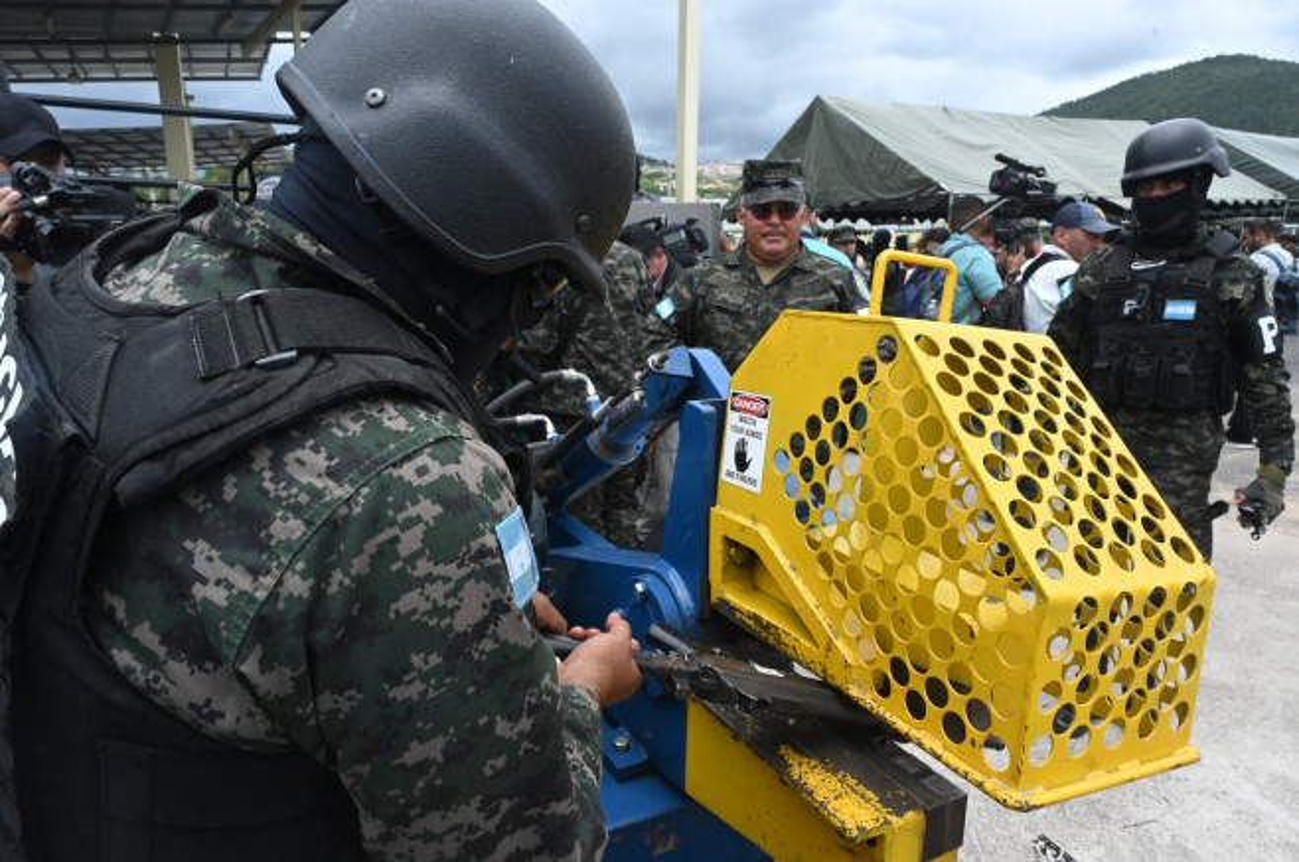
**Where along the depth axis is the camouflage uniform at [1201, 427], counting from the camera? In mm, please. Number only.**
2874

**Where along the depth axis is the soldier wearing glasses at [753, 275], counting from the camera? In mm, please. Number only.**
3333

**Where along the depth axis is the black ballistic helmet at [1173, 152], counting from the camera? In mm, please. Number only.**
2804

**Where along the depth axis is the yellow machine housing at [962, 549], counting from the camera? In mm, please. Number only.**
1551

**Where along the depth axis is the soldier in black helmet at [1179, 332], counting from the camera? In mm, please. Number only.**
2816

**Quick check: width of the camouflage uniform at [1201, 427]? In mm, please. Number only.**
452

